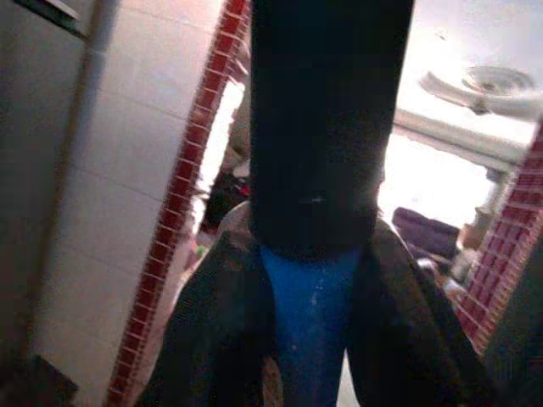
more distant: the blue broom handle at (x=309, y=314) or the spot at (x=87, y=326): The spot at (x=87, y=326).
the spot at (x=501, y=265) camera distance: 899 mm.
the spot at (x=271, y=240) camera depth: 64 mm.
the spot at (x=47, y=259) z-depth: 870 mm.
